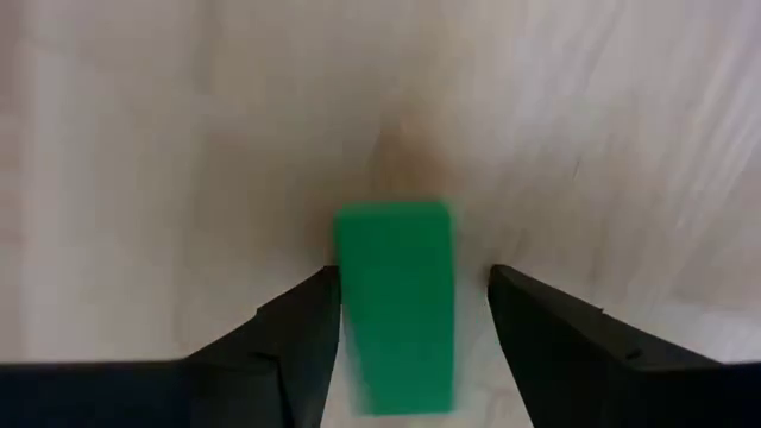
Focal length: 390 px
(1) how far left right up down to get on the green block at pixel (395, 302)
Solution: left 0.7 cm / down 0.4 cm
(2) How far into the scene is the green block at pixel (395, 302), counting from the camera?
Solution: ~10.6 cm
